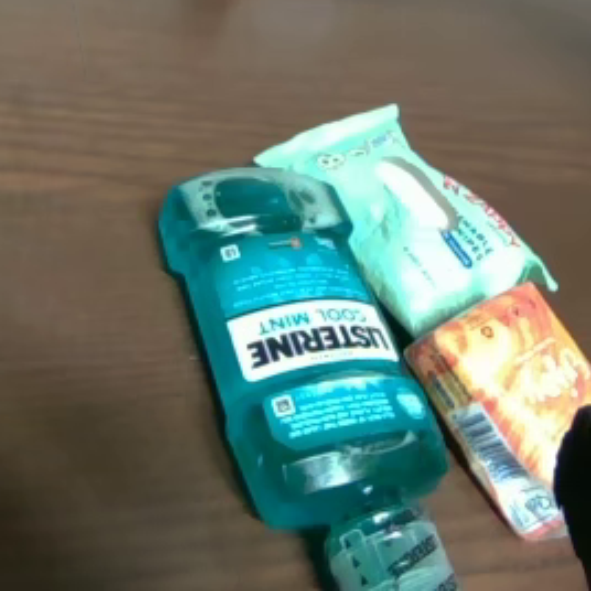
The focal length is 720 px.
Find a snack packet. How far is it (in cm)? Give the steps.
Location: (508, 378)
Edge pixels: (466, 454), (590, 365)
Apparent size = sqrt((590 - 466)^2 + (454 - 365)^2) = 153 px
Real size: about 5.2 cm
Distance = focal length * real size / apparent size = 720 * 5.2 / 153 = 24.5 cm
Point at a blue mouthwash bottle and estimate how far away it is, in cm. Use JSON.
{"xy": [331, 426], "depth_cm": 21.1}
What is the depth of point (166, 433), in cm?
24.1
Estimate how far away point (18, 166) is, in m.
0.317
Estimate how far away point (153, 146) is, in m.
0.346
